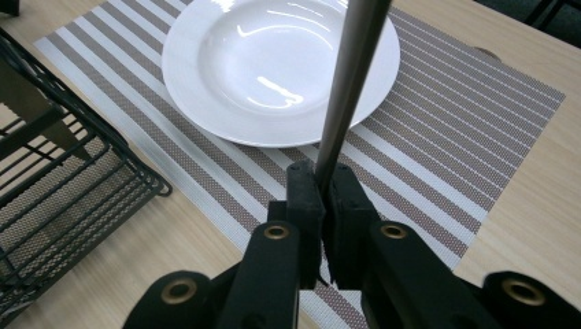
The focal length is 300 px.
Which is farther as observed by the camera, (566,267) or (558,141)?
(558,141)

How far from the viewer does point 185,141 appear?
267 millimetres

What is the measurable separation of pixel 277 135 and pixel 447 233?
15.0 centimetres

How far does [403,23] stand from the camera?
1.056 ft

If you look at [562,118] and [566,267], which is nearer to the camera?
[566,267]

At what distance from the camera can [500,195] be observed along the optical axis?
0.237 meters

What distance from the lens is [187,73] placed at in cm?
26.1

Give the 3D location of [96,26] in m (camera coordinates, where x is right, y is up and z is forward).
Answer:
(-0.218, 0.155, 0.332)

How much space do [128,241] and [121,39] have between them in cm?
22.5

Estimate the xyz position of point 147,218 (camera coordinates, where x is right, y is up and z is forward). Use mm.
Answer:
(-115, -44, 239)

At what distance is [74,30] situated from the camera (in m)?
0.331

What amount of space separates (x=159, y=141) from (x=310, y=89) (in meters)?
0.145

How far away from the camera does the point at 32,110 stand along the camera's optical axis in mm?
181

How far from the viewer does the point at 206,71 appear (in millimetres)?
274

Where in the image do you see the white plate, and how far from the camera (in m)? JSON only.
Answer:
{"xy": [226, 76], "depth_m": 0.286}

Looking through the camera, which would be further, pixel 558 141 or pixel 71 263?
pixel 558 141

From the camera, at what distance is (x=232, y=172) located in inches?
9.97

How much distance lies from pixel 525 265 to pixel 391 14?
272 mm
